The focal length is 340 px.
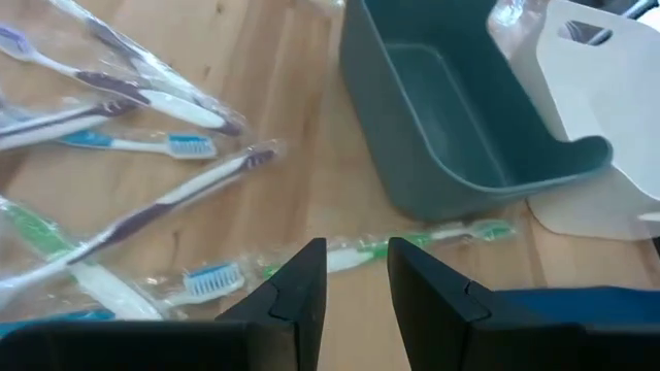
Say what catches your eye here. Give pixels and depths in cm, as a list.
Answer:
- green toothbrush (453,234): 24.4 cm
- teal tray (453,113): 30.7 cm

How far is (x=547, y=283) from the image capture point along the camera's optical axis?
0.830 feet

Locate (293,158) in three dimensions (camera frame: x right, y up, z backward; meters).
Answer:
(-0.029, 0.022, -0.246)

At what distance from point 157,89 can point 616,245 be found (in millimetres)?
390

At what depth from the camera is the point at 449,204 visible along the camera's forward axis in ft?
0.66

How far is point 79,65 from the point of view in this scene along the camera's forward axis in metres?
0.23

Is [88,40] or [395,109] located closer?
[395,109]

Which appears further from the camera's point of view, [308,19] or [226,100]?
[308,19]

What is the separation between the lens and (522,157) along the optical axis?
10.74 inches

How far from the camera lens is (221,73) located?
0.865 ft

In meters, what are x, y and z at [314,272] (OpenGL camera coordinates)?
(-0.004, -0.019, -0.077)

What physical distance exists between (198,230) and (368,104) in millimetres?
145

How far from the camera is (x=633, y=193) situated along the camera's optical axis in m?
0.21

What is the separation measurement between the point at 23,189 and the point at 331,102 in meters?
0.21

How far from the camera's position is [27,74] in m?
0.22

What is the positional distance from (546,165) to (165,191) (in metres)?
0.27

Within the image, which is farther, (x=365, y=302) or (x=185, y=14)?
(x=185, y=14)

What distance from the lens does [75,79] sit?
22.8cm
